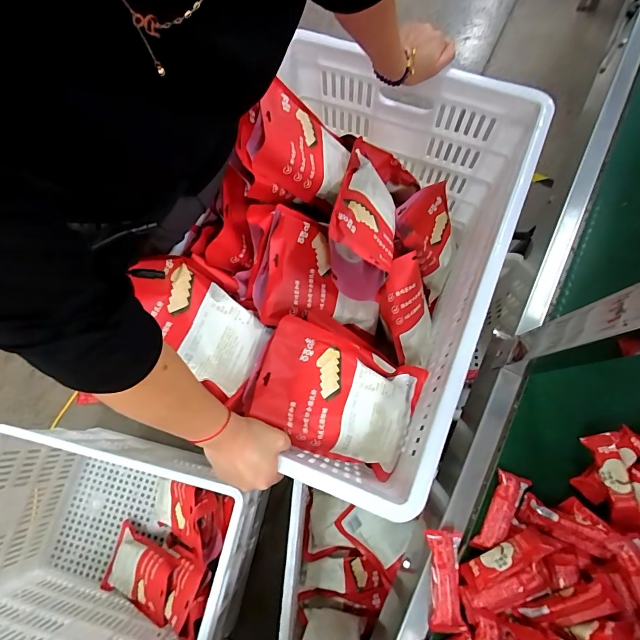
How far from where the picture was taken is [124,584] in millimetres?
1084

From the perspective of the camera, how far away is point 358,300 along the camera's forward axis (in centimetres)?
67.1

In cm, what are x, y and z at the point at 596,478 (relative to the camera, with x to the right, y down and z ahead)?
(45.1, 25.9, 63.1)

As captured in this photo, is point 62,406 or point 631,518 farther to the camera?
point 62,406

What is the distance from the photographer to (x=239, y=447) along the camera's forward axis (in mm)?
461

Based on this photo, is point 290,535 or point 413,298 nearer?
point 413,298

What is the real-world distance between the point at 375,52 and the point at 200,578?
120.7cm

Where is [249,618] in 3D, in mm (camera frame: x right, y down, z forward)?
(-206, 868, 1124)

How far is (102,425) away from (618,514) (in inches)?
55.22

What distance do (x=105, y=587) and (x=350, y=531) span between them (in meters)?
0.78

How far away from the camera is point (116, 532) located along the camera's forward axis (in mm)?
1203

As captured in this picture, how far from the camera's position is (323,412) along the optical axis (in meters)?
0.56

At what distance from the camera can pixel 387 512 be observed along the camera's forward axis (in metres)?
0.47

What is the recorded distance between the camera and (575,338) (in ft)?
2.44

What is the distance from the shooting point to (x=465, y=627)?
581 millimetres

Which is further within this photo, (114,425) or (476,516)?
(114,425)

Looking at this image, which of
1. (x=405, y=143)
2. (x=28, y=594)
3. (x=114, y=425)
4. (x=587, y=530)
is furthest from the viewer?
(x=114, y=425)

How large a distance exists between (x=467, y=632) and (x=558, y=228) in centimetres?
70.7

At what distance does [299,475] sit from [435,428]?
185mm

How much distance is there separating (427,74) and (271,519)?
1.18m

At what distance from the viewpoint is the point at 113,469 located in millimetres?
1255

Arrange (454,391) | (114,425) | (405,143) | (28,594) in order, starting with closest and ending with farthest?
(454,391) → (405,143) → (28,594) → (114,425)

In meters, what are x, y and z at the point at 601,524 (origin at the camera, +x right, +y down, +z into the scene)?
(0.435, 0.317, 0.598)
